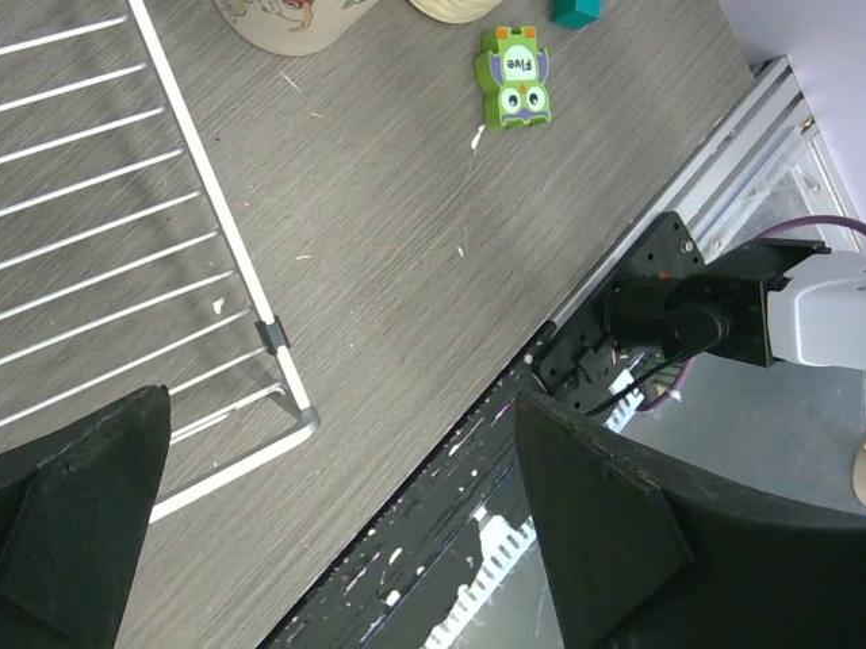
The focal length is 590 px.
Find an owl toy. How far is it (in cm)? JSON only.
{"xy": [512, 64], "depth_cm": 42.3}
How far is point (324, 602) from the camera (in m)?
0.42
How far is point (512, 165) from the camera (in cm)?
45.4
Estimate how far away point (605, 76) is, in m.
0.48
